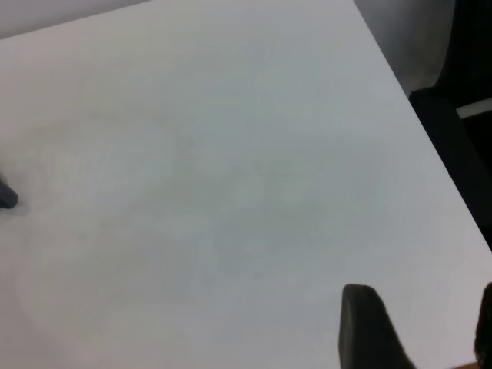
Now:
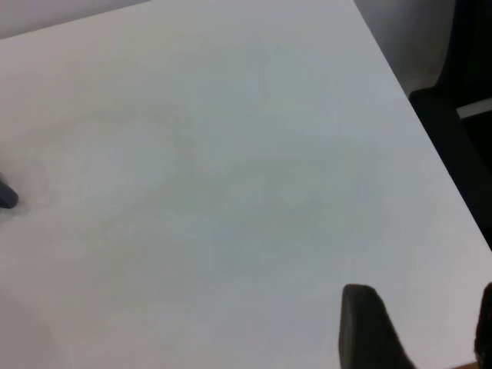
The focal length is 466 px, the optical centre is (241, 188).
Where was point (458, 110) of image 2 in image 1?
[458, 110]
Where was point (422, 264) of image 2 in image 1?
[422, 264]
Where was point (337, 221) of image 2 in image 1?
[336, 222]
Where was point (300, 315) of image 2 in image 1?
[299, 316]
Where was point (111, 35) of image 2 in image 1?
[111, 35]
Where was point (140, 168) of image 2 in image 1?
[139, 168]
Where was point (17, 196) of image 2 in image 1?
[16, 196]
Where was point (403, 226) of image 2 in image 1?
[403, 227]
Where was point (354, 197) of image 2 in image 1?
[353, 197]
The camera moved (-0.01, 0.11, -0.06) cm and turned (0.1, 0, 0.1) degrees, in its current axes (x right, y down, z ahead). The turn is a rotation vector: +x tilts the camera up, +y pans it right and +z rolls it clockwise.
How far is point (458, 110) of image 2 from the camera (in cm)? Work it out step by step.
Match in image 1: (458, 110)
Lens distortion: small
Without the rotation = (458, 110) rotated by (-0.1, 0, -0.1) degrees = (458, 110)
Parallax in x = 458 - 458 = 0 px, too small to triangulate
Depth by eye ≈ 95.3 cm
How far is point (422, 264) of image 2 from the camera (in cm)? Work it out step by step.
Match in image 1: (422, 264)
Lens distortion: small
Without the rotation = (422, 264) rotated by (-0.1, 0, -0.1) degrees = (422, 265)
Parallax in y = 265 - 264 = 1 px, too small to triangulate
Depth by eye ≈ 48.2 cm
